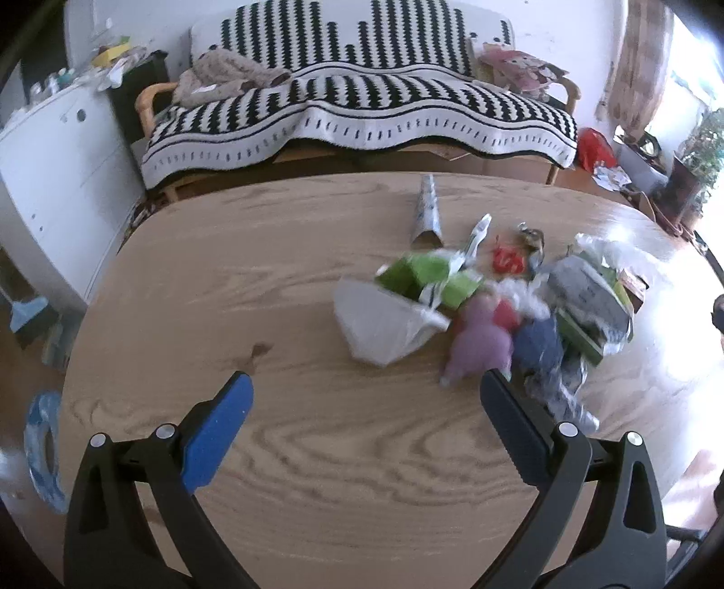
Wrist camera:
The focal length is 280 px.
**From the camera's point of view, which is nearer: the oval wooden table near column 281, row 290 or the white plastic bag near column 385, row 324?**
white plastic bag

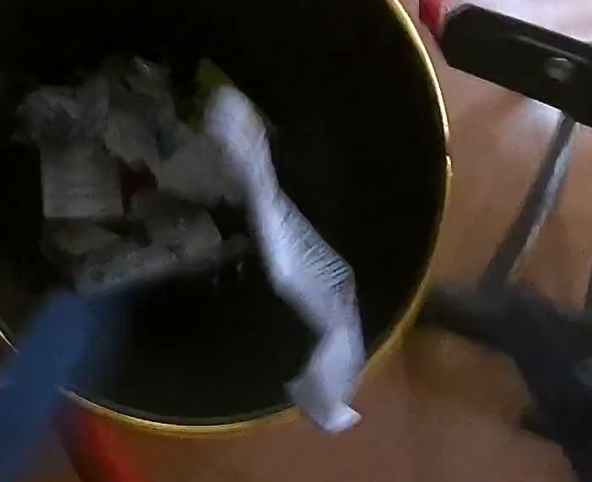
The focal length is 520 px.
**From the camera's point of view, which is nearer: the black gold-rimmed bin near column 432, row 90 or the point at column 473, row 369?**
black gold-rimmed bin near column 432, row 90

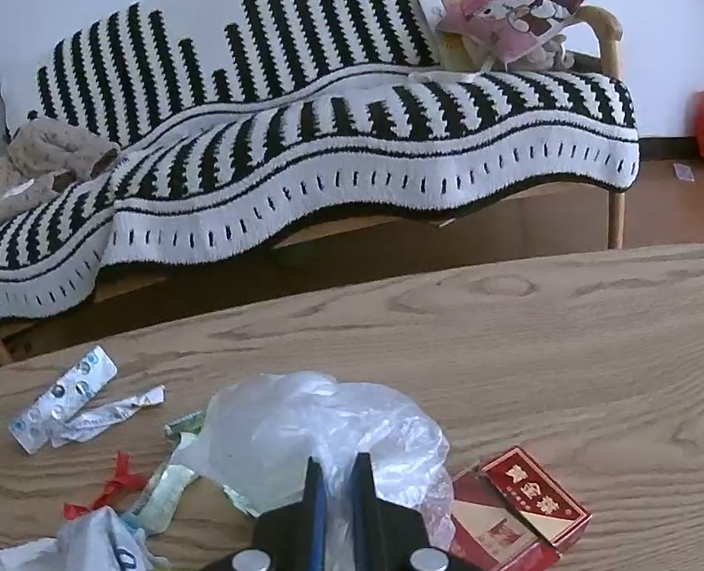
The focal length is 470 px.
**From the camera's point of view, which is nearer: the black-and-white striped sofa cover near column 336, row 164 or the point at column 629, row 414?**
point at column 629, row 414

